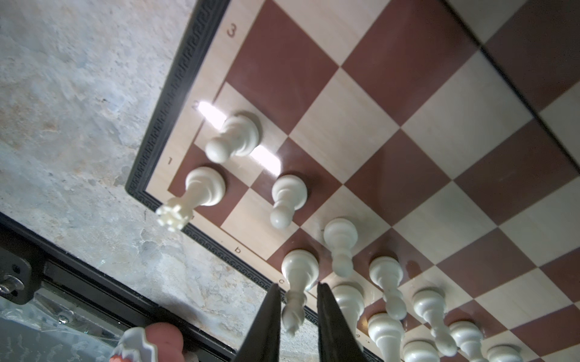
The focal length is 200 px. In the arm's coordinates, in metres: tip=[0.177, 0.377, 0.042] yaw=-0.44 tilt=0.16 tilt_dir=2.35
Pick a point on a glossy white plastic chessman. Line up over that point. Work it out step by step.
Glossy white plastic chessman: pixel (204, 180)
Where the gripper would land: (295, 295)
Offset right in the picture ≈ -0.043 m
Offset up in the picture ≈ 0.046 m
Picture right, in the arm's axes = (cos(yaw), sin(yaw)) = (cos(-0.44), sin(-0.44)) = (0.905, -0.426)
Picture up, in the arm's axes = (-sin(yaw), cos(yaw)) = (0.426, 0.905)
Move = offset right × picture right + offset up × picture up = -0.043 × (0.905, -0.426) + 0.046 × (0.426, 0.905) = (-0.019, 0.060) m
New position = tip + move = (0.177, 0.377) + (-0.019, 0.060) = (0.158, 0.437) m
Distance to move = √((-0.019)² + 0.060²) = 0.063 m
Lined up before the move (within 0.02 m)? 0.063 ≥ 0.02, so no
